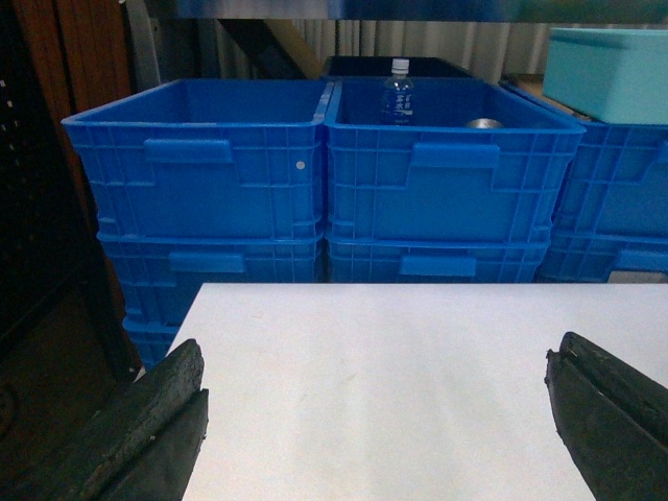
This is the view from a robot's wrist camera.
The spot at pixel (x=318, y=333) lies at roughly 50 cm from the camera.
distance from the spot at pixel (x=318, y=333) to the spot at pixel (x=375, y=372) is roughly 9 cm
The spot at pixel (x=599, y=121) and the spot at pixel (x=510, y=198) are 15 cm apart.
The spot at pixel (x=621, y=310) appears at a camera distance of 54 cm.
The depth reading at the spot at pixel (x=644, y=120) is 52 cm.
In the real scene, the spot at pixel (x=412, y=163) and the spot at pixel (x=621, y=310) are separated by 33 cm, point to point.
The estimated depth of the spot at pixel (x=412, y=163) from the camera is 51 cm.
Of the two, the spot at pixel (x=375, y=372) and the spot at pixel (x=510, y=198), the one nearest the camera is the spot at pixel (x=375, y=372).
